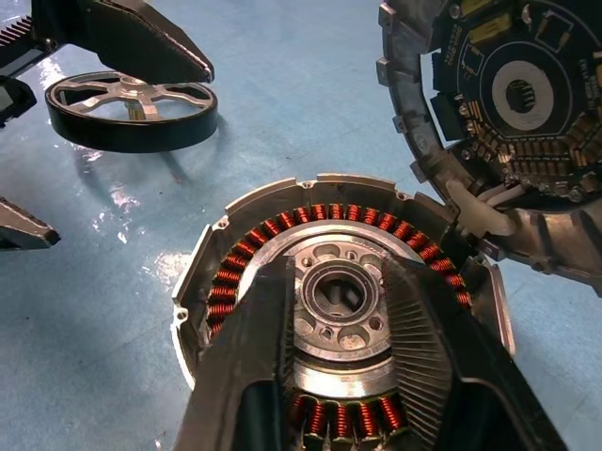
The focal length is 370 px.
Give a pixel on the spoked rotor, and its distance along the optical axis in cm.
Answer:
(133, 104), 18.5 cm

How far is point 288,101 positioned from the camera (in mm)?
237

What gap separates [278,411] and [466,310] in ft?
0.133

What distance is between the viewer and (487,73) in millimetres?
87

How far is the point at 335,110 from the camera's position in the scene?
22.8 cm

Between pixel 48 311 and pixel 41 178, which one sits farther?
pixel 41 178

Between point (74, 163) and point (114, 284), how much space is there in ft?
0.305

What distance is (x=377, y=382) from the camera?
93 millimetres

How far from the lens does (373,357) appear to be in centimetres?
9.6

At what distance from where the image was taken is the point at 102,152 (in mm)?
209

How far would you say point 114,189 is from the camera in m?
0.188

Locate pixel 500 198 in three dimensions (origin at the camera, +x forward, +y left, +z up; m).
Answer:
(0.098, -0.054, 0.007)

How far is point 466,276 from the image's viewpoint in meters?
0.118

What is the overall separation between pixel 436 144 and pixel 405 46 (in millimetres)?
30

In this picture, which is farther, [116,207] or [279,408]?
[116,207]

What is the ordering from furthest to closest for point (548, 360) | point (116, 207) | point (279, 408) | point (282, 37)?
point (282, 37) → point (116, 207) → point (548, 360) → point (279, 408)

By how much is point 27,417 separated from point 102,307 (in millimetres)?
41

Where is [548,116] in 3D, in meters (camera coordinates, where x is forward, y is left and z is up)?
(0.078, -0.054, 0.023)
